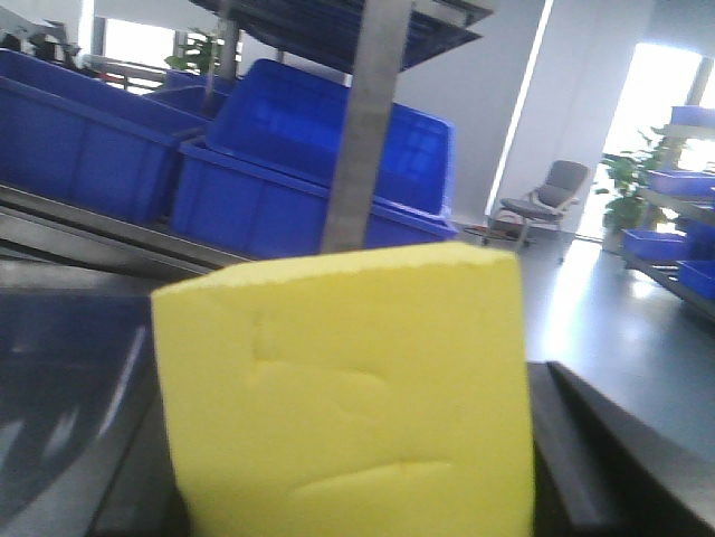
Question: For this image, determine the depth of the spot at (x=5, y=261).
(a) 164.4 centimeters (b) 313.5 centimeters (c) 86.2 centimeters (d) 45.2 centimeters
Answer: (c) 86.2 centimeters

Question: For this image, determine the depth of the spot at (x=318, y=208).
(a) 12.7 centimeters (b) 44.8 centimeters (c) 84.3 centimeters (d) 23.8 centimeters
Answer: (c) 84.3 centimeters

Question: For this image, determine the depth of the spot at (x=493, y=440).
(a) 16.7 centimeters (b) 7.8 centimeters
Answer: (b) 7.8 centimeters

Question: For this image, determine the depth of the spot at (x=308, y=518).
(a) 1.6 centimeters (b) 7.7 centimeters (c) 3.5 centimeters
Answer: (b) 7.7 centimeters

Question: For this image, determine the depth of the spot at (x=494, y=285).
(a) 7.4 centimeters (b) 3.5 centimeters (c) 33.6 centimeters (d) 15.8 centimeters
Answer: (a) 7.4 centimeters

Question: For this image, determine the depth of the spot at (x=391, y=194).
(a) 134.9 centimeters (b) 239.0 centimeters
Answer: (a) 134.9 centimeters

